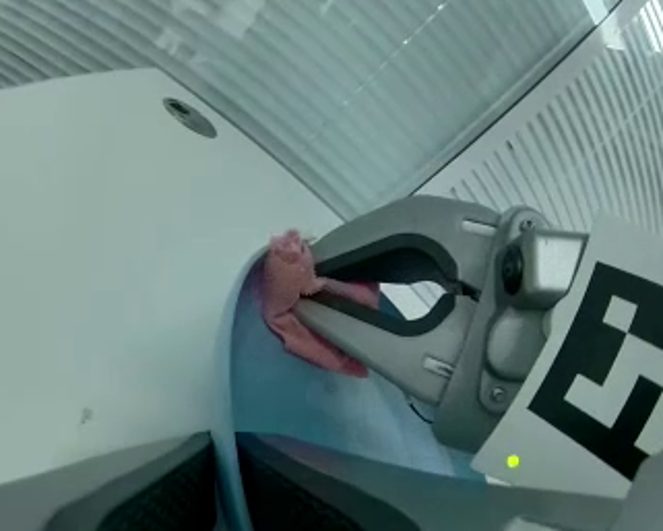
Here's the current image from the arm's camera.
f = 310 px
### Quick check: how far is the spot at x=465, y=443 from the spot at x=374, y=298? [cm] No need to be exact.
9

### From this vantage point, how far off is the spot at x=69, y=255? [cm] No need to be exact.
10

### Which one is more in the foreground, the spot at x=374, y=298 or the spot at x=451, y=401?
spot at x=451, y=401

